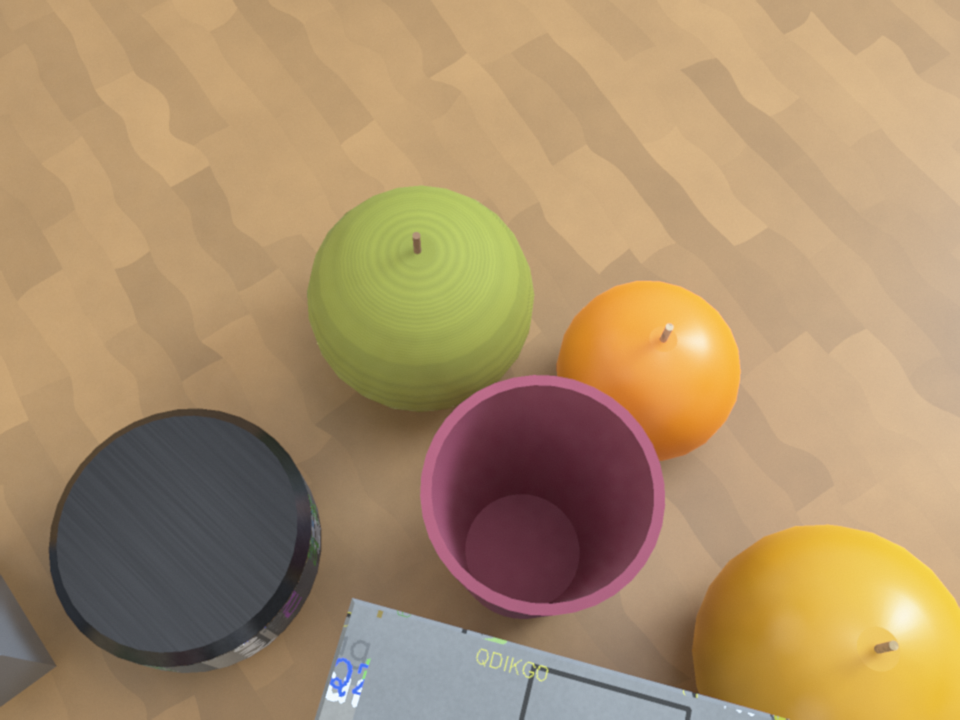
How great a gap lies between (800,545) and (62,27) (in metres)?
0.371

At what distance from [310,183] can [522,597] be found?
0.188 meters

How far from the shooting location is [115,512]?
1.049ft

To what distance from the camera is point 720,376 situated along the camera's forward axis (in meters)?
0.324

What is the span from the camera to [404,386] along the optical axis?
323mm

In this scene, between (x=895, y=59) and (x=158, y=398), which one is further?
(x=895, y=59)

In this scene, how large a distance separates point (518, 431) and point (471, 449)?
0.017m

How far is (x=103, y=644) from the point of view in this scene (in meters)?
0.307

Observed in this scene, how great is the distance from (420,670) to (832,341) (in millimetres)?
271

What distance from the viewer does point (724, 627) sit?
0.953 ft

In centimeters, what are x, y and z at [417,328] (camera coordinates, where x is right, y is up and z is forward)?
(-2.0, 1.0, 31.1)

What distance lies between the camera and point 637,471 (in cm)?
28.0

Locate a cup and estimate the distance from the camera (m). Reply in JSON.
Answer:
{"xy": [542, 496], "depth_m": 0.354}

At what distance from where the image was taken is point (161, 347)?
0.379 meters

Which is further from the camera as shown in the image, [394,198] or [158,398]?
[158,398]

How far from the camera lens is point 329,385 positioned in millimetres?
374

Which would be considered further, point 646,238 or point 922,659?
point 646,238

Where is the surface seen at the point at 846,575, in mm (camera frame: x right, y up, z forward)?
(105, -61, 281)
